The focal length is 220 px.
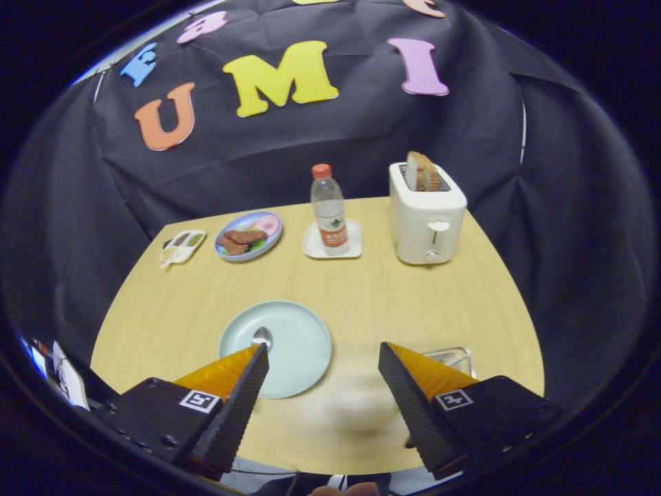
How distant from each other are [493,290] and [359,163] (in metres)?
0.594

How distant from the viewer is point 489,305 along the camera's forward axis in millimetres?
337

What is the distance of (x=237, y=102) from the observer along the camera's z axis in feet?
1.760

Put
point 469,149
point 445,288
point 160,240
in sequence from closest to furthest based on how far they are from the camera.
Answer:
point 445,288
point 469,149
point 160,240

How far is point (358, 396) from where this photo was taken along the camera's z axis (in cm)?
25.8

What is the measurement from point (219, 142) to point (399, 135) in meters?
0.622

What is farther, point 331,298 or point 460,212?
point 331,298

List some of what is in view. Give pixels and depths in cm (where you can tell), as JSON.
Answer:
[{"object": "water bottle", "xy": [329, 211]}, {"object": "small white dish", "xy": [181, 246], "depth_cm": 59.6}, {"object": "wooden table", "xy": [361, 304], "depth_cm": 39.8}, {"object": "small white tray", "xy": [314, 246], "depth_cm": 53.4}, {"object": "pale green plate", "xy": [299, 344], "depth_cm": 34.0}, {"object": "white toaster", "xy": [427, 213], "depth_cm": 34.2}]

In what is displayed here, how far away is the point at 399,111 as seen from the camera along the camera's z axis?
0.552m

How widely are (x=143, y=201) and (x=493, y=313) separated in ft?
4.525

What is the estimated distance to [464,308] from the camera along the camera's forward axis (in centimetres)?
34.7

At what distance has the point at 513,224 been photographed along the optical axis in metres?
0.690

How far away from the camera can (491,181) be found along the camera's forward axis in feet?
2.179

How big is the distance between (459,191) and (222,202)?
32.40 inches

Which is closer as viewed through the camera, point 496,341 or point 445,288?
point 496,341

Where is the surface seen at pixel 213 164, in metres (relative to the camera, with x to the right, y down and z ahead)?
(-0.435, -0.360, 0.694)

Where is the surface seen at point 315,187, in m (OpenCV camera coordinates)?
(-0.026, -0.122, 0.380)

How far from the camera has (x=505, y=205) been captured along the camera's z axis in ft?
2.305
